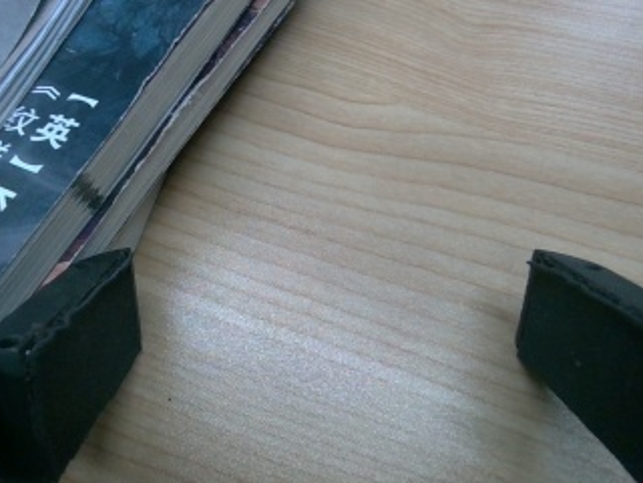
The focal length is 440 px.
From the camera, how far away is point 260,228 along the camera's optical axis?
11.2 centimetres

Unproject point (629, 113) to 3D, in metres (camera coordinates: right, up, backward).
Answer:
(0.092, 0.038, -0.137)

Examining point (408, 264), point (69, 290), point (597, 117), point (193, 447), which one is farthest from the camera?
point (597, 117)

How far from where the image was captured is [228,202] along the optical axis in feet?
0.375

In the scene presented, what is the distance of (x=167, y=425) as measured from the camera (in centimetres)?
8.8

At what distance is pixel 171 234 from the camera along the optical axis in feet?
0.357

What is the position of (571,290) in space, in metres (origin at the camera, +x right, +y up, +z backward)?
(0.042, -0.008, -0.077)

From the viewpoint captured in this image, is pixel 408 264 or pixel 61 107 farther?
pixel 408 264

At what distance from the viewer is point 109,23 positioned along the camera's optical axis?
96 millimetres

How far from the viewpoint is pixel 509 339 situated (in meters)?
0.102

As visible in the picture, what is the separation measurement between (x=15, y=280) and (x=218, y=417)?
1.86 inches

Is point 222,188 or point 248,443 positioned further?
point 222,188

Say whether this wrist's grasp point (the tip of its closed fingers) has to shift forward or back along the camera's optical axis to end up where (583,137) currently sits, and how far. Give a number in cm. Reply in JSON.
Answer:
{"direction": "forward", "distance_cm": 1.9}

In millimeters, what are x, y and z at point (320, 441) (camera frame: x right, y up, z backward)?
(0, -41, -89)

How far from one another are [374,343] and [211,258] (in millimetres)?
44

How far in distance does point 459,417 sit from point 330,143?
7.7 centimetres

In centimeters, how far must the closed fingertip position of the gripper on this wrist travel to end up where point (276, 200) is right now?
2.3

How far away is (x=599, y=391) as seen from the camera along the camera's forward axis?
72 mm

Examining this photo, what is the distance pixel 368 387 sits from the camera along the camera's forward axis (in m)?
0.095

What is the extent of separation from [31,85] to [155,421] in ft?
0.248

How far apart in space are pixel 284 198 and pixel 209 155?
2.5cm

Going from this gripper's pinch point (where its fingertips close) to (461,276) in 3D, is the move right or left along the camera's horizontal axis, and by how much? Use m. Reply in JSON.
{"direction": "right", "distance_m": 0.034}

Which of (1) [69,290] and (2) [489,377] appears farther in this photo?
(2) [489,377]

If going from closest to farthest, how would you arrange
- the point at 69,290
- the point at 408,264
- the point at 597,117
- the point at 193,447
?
the point at 69,290, the point at 193,447, the point at 408,264, the point at 597,117

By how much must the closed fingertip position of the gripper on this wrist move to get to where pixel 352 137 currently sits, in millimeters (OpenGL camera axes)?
(9, 38, -14)

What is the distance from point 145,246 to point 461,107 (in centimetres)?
10.0

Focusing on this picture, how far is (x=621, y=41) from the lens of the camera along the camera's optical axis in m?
0.153
